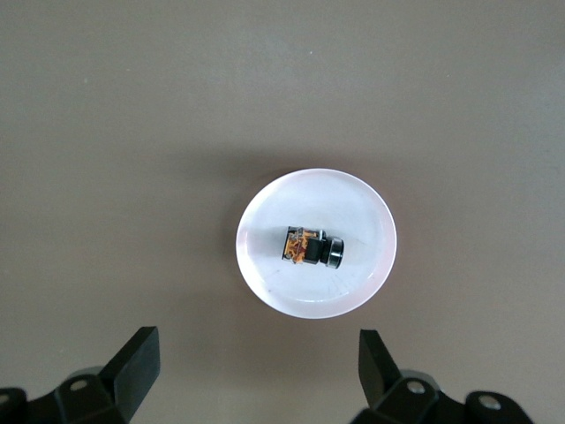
Operator: How far to the left or right of where the gripper is pointing is the plate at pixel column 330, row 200 in inches?
Robot: Right: 2.6 in
Operator: How far does the camera sit from the plate in inches?
Robot: 15.5 in
Operator: Up or down in the image to point at the plate?
Robot: Up
